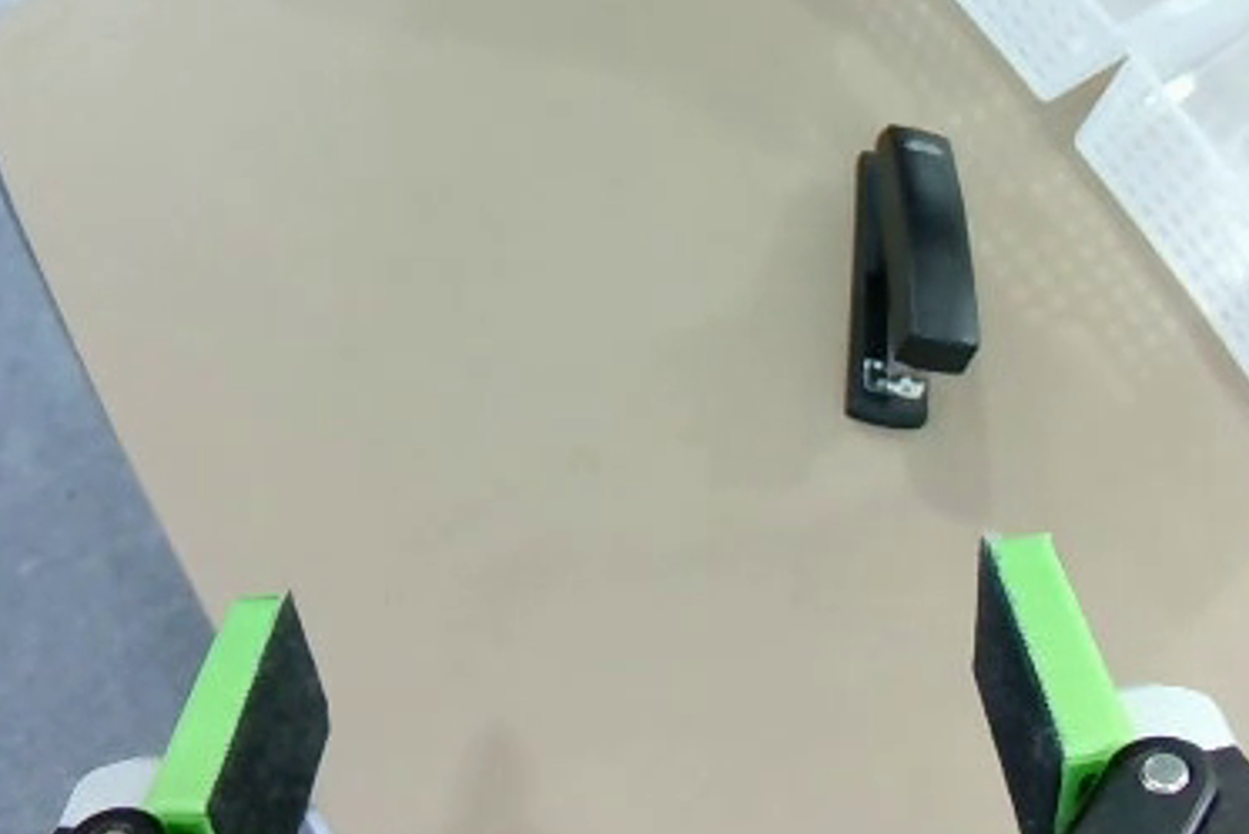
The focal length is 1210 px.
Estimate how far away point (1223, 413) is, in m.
0.481
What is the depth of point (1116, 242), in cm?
51.3
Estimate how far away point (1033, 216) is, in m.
0.512
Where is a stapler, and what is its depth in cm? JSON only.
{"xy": [915, 276], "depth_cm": 42.6}
